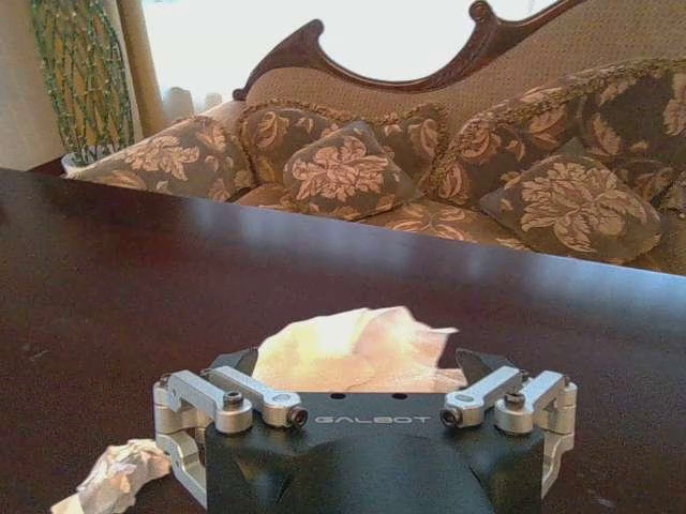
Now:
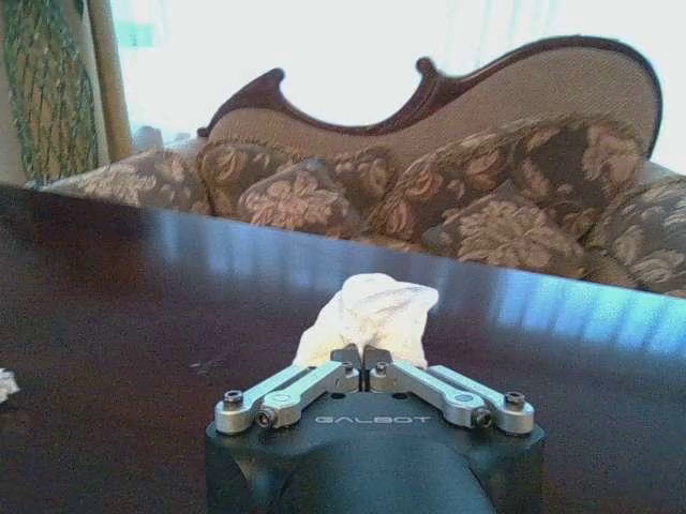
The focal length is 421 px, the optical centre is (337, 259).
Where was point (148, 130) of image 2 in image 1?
[177, 91]
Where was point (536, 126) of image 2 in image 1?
[610, 77]
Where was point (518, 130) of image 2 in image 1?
[588, 81]
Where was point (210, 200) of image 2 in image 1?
[253, 169]
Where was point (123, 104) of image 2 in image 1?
[151, 66]
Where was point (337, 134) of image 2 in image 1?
[382, 91]
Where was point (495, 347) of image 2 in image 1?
[671, 382]
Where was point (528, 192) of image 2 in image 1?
[598, 151]
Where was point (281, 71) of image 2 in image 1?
[319, 23]
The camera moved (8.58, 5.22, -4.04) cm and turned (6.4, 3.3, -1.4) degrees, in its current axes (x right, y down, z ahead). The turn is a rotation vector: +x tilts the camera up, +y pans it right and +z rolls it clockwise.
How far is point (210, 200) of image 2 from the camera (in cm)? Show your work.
Same point in image 1: (253, 169)
Lens distortion: small
With the camera's turn undone = (253, 169) rotated by (-6.4, -3.3, 1.4) degrees = (231, 214)
Parallax in x = 231 - 210 = 21 px
Pixels from centre = 231 - 337 = -106 px
Depth = (focal length · move right - pixels from centre · move ahead) / parallax = (421 · 8.58 - (-106) · (-4.04)) / 21 = (3612.18 - 428.24) / 21 = 3183.94 / 21 = 151.6 cm
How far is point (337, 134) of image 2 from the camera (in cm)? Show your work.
Same point in image 1: (382, 91)
Lens distortion: small
With the camera's turn undone = (382, 91) rotated by (-6.4, -3.3, 1.4) degrees = (360, 145)
Parallax in x = 360 - 337 = 23 px
Pixels from centre = 360 - 337 = 23 px
Depth = (focal length · move right - pixels from centre · move ahead) / parallax = (421 · 8.58 - 23 · (-4.04)) / 23 = (3612.18 - (-92.92)) / 23 = 3705.1 / 23 = 161.1 cm
